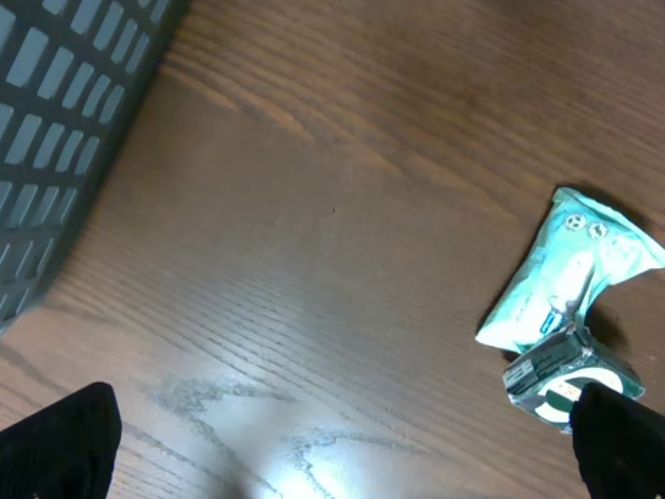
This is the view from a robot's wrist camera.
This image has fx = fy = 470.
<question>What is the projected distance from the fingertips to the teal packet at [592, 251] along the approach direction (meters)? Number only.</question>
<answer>0.207</answer>
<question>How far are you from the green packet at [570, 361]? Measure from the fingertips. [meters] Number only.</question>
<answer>0.244</answer>
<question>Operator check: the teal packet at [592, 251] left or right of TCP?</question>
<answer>right</answer>
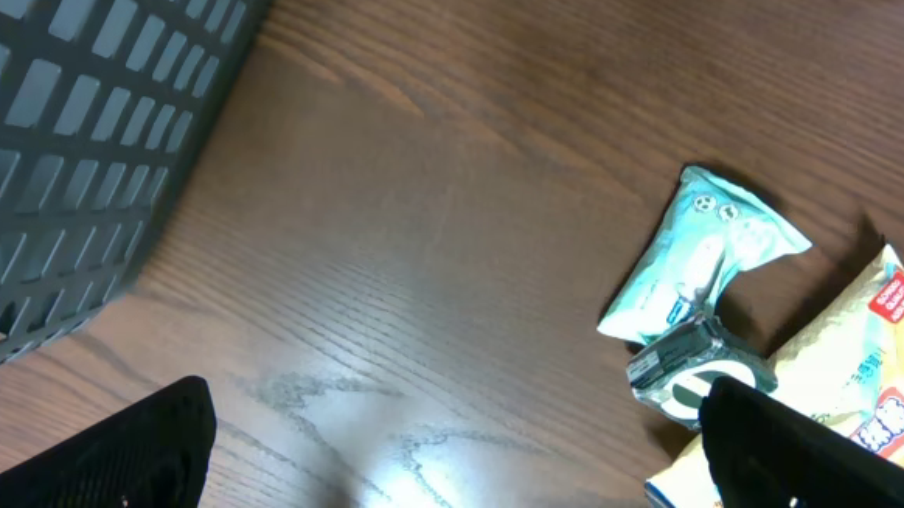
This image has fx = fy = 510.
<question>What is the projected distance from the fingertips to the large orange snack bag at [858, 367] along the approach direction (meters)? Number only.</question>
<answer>0.155</answer>
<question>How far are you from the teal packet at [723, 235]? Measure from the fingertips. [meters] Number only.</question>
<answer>0.275</answer>
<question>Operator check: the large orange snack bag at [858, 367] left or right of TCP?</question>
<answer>right</answer>
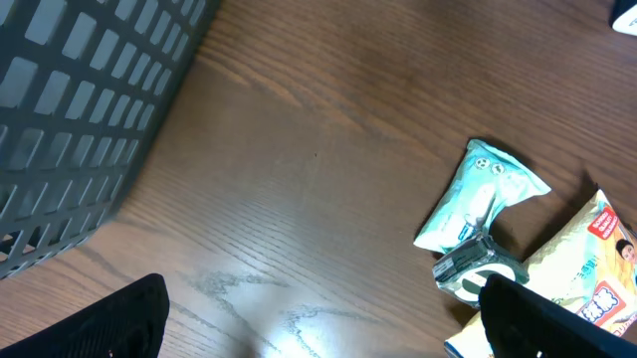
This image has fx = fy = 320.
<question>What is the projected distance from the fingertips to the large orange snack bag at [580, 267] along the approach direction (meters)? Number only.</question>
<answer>0.155</answer>
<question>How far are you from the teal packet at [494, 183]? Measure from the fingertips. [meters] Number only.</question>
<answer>0.275</answer>
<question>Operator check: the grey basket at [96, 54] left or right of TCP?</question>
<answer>left</answer>
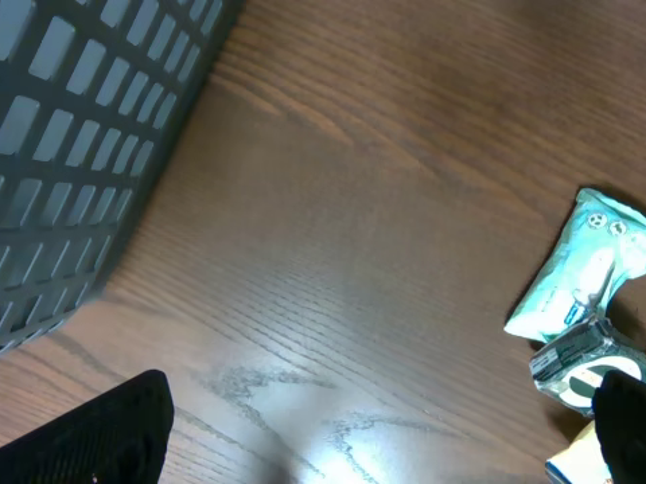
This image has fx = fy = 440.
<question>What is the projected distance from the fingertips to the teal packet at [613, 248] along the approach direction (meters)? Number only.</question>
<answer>0.207</answer>
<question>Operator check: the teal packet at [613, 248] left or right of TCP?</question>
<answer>right</answer>
